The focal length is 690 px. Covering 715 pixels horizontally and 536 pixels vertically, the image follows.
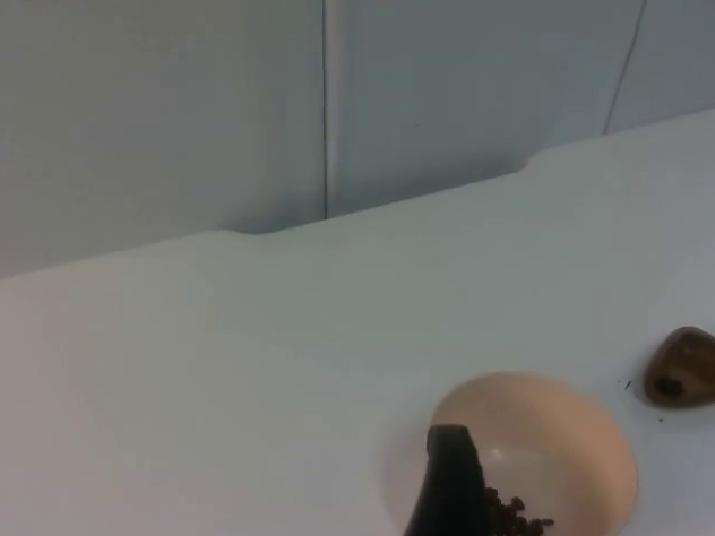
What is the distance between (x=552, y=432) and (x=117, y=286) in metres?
0.432

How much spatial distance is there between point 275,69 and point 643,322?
1.411ft

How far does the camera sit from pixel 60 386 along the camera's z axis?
59.7 centimetres

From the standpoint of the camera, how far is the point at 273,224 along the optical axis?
0.790m

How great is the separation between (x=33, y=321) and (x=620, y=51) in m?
0.713

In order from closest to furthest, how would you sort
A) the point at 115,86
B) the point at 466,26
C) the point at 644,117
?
the point at 115,86, the point at 466,26, the point at 644,117

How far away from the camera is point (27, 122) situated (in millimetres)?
592

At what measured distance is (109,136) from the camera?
2.071 feet

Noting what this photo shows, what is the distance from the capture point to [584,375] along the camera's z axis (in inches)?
24.73

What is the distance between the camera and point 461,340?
0.655 metres

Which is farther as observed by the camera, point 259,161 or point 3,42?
point 259,161

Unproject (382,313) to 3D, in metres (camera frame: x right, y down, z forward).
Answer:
(0.025, 0.045, 0.677)

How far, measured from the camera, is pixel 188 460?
0.548 metres

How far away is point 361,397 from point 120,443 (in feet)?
0.654

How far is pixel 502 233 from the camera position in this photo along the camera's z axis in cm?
77.9

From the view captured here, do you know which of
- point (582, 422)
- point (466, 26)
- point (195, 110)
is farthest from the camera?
point (466, 26)

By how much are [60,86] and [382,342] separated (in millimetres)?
353

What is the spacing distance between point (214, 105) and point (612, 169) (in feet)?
1.676

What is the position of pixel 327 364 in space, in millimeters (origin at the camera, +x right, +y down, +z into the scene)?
(-27, 88, 626)

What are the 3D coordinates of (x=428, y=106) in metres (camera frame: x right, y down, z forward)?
(0.078, -0.178, 0.769)

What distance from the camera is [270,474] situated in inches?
21.32

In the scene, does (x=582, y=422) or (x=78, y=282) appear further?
(x=78, y=282)

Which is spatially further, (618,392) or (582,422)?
(618,392)
